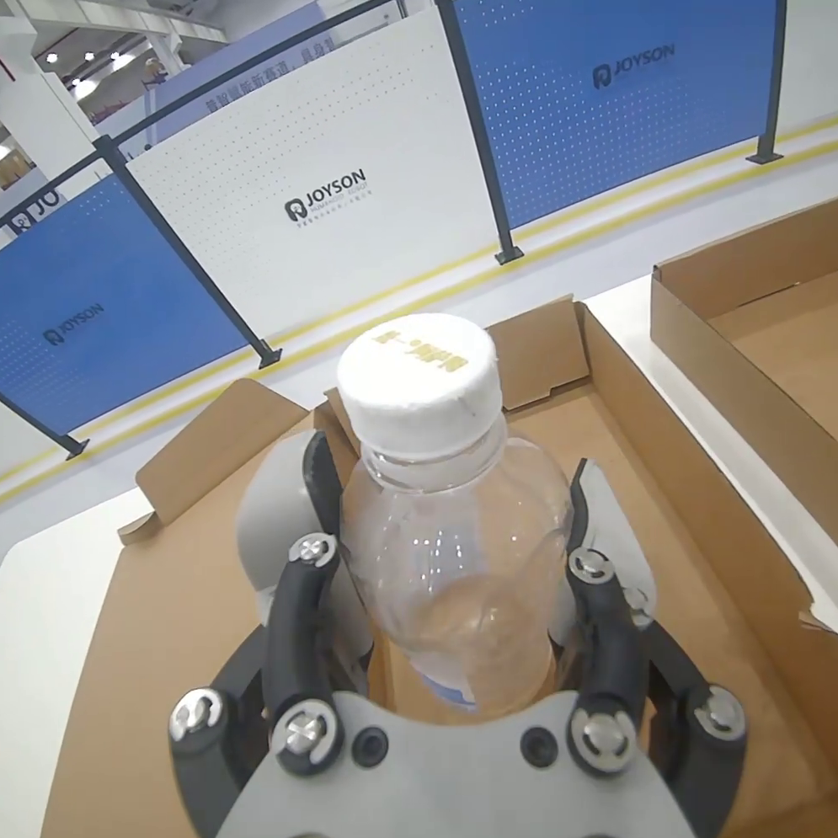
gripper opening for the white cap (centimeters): 3.4
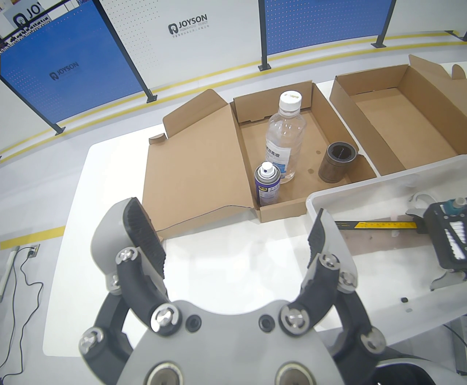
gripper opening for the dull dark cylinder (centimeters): 5.1
